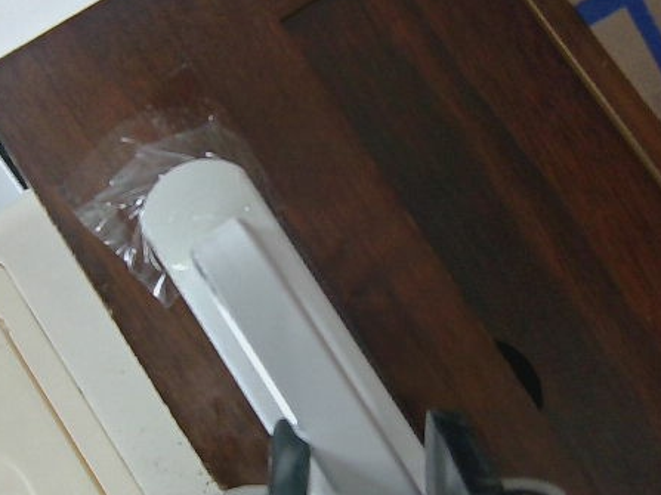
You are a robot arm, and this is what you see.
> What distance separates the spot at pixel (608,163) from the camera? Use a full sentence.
The distance from the camera to the spot at pixel (608,163) is 10.2 inches.
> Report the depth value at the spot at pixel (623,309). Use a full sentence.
The spot at pixel (623,309) sits 9.9 inches from the camera.
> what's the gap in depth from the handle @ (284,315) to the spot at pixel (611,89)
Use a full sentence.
The depth of the spot at pixel (611,89) exceeds that of the handle @ (284,315) by 4.5 inches.
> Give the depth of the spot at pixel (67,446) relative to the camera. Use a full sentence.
The depth of the spot at pixel (67,446) is 9.8 inches.
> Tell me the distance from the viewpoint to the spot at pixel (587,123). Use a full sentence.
From where the picture was taken, the spot at pixel (587,123) is about 10.3 inches away.
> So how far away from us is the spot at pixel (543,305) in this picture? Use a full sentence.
The z-distance from the camera to the spot at pixel (543,305) is 9.9 inches.
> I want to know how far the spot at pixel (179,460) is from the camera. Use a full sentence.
From the look of it, the spot at pixel (179,460) is 9.7 inches from the camera.
